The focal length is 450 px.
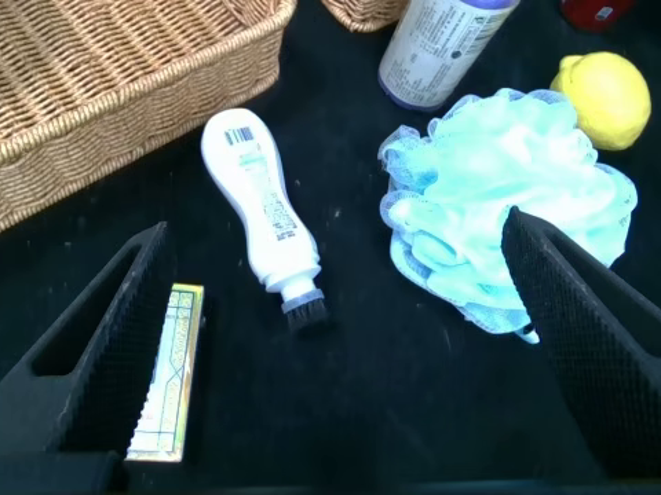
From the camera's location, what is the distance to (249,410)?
25.9 cm

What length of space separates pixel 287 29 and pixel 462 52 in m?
0.145

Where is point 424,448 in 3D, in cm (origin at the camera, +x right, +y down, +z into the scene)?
(5.7, 12.3, 27.4)

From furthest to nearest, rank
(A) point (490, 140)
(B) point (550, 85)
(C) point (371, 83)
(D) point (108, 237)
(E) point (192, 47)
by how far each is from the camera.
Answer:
(B) point (550, 85) → (C) point (371, 83) → (E) point (192, 47) → (D) point (108, 237) → (A) point (490, 140)

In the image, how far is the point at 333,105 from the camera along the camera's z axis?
13.88 inches

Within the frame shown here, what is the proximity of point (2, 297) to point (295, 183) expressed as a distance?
0.198 meters

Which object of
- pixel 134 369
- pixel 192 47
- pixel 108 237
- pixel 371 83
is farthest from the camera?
pixel 371 83

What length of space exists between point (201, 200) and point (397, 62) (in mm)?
181

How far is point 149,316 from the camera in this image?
0.319ft

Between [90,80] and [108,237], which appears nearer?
[108,237]

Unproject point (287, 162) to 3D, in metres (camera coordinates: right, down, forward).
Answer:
(-0.032, -0.062, 0.325)

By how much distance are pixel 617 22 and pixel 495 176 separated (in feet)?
1.209

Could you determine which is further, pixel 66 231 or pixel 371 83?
pixel 371 83

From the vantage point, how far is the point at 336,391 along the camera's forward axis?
275 mm

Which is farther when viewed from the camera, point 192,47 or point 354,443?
point 192,47

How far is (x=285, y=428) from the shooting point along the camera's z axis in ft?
0.853

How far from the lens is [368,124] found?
0.354 metres

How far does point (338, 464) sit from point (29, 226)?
0.238m

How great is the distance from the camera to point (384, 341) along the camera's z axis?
0.294m

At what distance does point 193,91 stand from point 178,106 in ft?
0.046

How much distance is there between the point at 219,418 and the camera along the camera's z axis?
0.831 ft

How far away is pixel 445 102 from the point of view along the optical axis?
37.9 centimetres

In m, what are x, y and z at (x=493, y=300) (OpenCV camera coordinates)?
(0.094, 0.031, 0.264)
